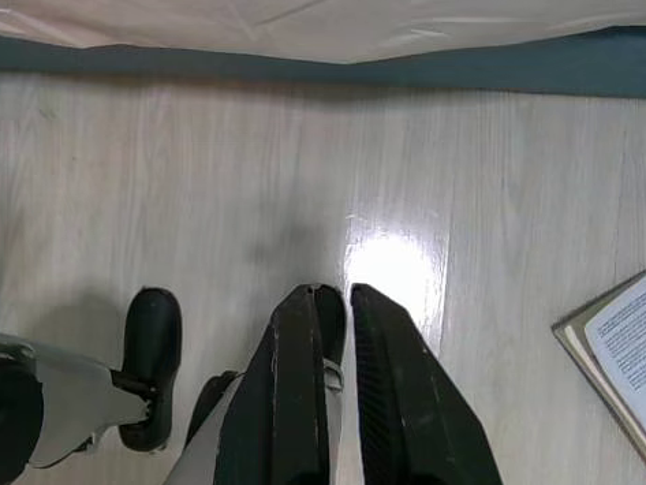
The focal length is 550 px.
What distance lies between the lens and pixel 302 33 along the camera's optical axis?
43.4 cm

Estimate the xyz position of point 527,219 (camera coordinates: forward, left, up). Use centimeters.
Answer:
(67.9, -24.0, 2.8)

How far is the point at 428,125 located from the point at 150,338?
420mm

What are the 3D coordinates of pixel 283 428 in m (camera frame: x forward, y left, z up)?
(0.071, 0.005, -0.024)

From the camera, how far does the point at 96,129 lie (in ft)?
2.262

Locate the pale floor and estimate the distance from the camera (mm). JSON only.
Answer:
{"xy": [49, 174], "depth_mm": 691}

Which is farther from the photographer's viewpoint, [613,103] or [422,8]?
[613,103]

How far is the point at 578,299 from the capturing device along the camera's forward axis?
674 mm

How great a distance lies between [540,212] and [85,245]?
0.557 meters

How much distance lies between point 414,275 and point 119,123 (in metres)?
0.412

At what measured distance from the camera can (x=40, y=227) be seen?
0.691 meters

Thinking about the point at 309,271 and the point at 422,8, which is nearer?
the point at 422,8

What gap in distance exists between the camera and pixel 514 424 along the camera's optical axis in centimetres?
67.3

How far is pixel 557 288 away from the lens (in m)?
0.675

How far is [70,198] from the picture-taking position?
0.690m

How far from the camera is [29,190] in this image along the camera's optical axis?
692 mm

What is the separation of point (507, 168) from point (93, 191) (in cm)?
51.0
